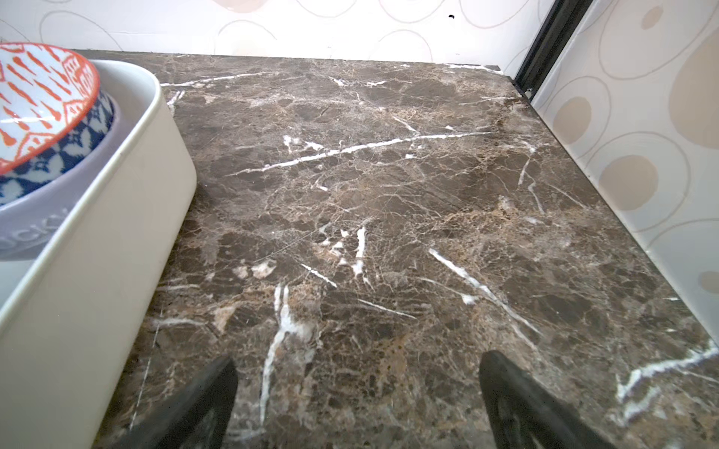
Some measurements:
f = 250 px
What move in the gripper's own frame would carry the fingertips to the red-white patterned bowl at [66, 77]? [metres] A rough figure will do.
left 0.18 metres; up 0.09 metres; forward 0.12 metres
